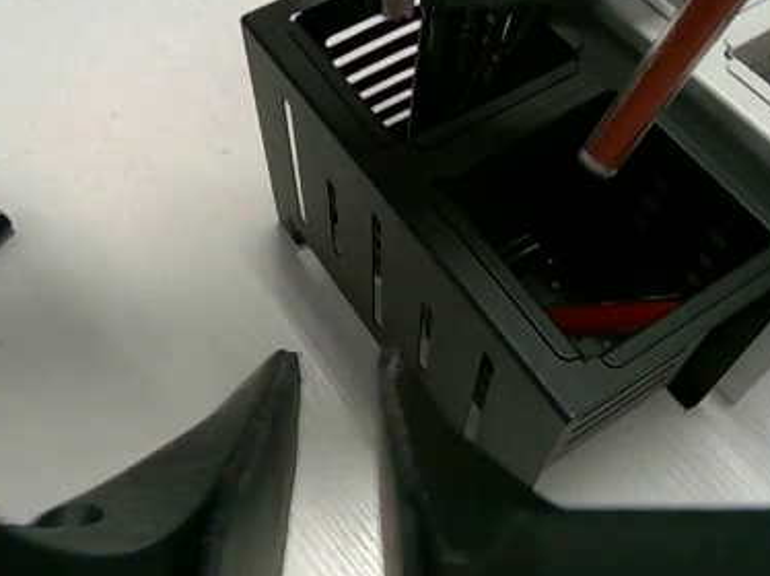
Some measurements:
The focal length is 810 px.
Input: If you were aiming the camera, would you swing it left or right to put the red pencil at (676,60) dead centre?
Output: Right
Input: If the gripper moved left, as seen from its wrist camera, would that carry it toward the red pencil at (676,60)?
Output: No
